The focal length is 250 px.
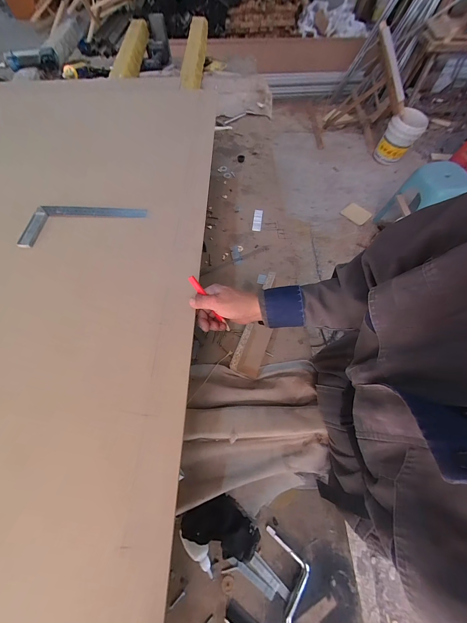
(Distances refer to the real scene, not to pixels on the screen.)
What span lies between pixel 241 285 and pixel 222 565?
618mm

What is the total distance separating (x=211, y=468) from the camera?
50.0cm

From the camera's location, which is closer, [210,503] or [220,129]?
[210,503]

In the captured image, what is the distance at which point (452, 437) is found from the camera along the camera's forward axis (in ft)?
0.55

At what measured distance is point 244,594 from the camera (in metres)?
0.44

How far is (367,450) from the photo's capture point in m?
0.31

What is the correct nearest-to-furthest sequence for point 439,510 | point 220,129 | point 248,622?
point 439,510 → point 248,622 → point 220,129

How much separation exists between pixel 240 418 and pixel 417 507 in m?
0.33

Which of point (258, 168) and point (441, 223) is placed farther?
point (258, 168)

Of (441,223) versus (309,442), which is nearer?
(441,223)

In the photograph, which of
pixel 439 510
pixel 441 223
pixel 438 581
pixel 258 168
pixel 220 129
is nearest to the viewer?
pixel 438 581

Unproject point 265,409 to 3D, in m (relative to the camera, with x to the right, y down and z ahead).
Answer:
(0.066, 0.204, 0.516)

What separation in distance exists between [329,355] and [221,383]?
0.840ft

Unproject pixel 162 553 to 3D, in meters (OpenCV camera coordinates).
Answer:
(-0.086, 0.294, 0.301)

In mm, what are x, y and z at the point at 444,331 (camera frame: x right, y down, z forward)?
(205, 19, 242)

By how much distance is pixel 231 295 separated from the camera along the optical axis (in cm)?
43.6

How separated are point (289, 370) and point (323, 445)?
167 mm

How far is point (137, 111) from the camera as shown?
914mm

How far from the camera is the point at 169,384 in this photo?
0.40m

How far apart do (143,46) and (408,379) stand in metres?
1.99

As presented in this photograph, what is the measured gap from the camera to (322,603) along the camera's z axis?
1.427 ft

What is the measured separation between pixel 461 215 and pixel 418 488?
0.27 m

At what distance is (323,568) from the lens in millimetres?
454
